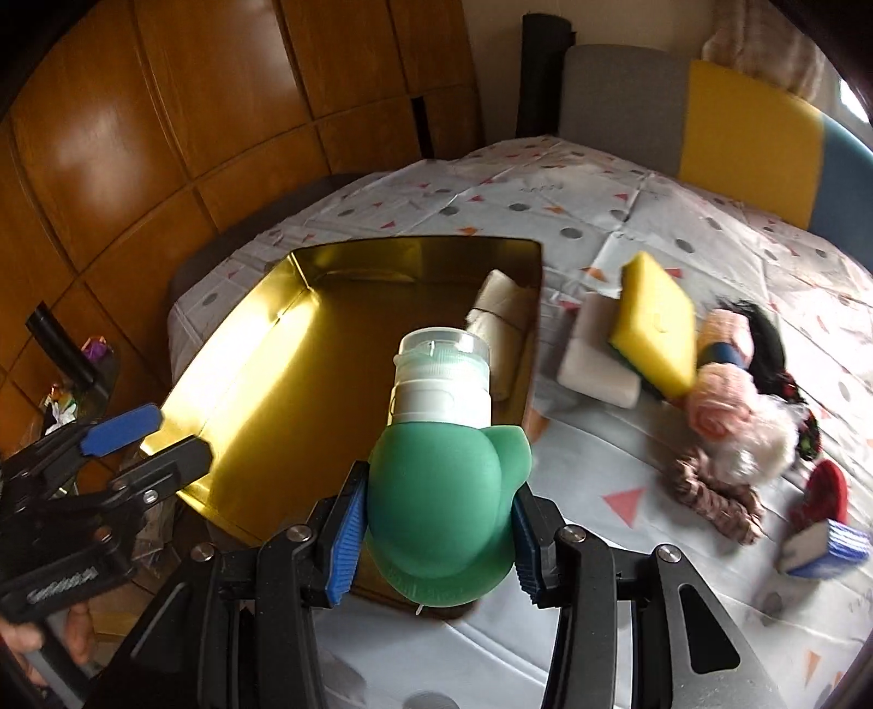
Before I do anything, I need to know how wide the green squeeze bottle at 447,473 is. I need it in centimetres.
4.9 cm.
How far from the gold tray at 286,392 is the brown scrunchie at 692,471, in centimetres?
30.9 cm.
hey which is further back, the gold tray at 286,392 or the green squeeze bottle at 447,473
The gold tray.
